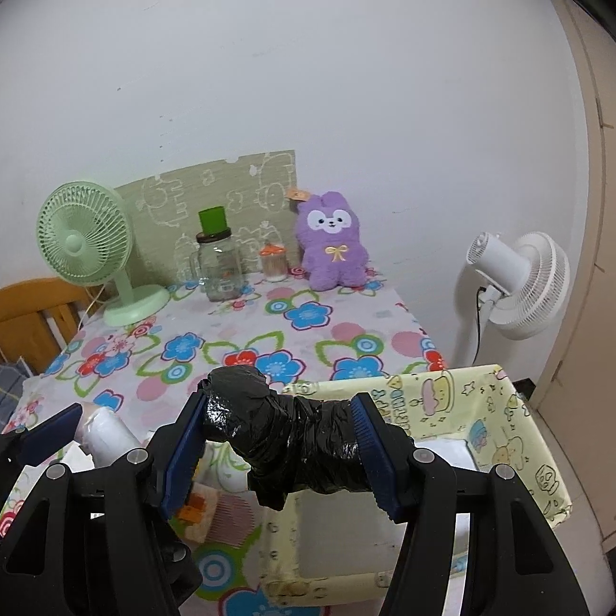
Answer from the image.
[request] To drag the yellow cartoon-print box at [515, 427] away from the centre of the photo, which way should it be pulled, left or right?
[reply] right
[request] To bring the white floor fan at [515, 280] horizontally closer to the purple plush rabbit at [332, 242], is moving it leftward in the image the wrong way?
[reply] no
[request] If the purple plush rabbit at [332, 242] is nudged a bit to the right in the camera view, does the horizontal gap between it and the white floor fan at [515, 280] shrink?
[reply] yes
